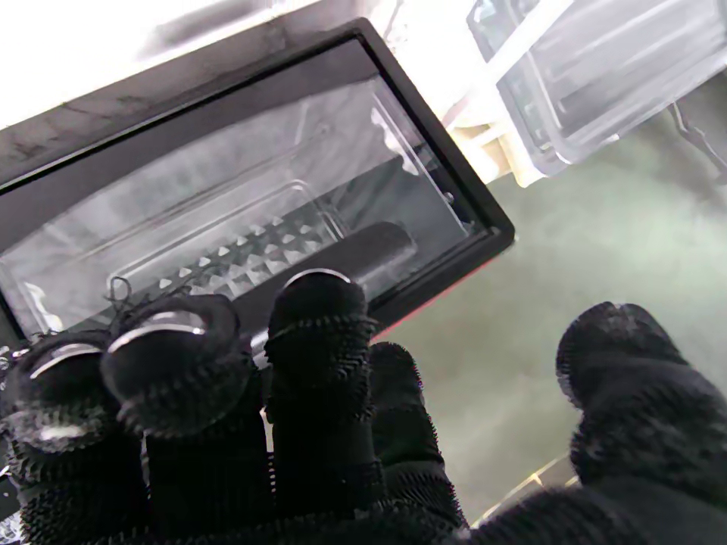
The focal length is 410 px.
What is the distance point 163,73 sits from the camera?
0.230m

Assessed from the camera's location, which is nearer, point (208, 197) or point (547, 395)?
point (208, 197)

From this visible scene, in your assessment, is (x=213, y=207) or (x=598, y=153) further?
(x=598, y=153)

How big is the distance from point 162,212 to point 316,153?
0.345 ft

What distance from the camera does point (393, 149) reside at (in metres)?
0.284

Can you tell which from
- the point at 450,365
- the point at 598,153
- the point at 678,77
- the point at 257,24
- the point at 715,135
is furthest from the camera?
the point at 715,135

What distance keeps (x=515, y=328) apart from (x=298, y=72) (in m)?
0.655

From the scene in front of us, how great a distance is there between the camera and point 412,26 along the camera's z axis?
14.25 inches

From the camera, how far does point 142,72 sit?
0.219 m

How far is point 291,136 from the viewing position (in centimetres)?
26.4

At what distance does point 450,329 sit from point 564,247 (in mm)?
314

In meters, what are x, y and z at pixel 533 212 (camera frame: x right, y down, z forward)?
(0.335, -0.120, 0.876)

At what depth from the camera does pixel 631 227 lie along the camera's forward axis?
935 mm

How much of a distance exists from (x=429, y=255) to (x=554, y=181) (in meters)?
0.758

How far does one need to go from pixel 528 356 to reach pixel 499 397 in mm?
97

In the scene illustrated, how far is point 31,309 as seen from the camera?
0.629 ft

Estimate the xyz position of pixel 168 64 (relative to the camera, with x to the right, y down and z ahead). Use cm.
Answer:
(-11.2, -12.0, 22.7)

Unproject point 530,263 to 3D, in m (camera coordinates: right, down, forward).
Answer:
(0.319, -0.018, 0.849)

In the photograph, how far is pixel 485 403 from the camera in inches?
28.14

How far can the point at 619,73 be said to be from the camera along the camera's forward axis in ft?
1.023

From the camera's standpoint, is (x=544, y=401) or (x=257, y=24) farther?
(x=544, y=401)

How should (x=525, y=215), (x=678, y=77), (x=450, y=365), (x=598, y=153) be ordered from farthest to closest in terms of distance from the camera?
(x=598, y=153) > (x=525, y=215) > (x=450, y=365) > (x=678, y=77)
